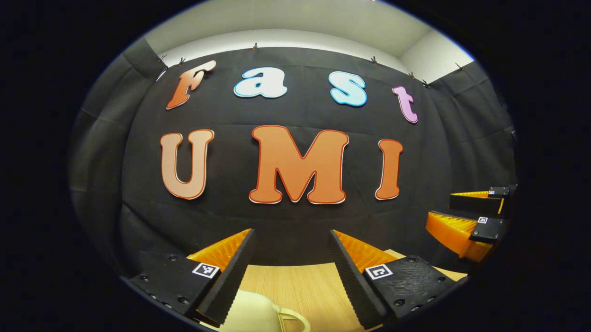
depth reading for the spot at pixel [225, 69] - 59 cm
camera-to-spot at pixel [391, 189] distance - 65 cm
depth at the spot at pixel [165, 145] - 53 cm
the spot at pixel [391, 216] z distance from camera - 65 cm
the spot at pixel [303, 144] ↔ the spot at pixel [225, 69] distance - 64 cm
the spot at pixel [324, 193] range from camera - 59 cm
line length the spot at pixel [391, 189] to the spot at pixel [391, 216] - 17 cm
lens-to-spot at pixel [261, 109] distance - 59 cm
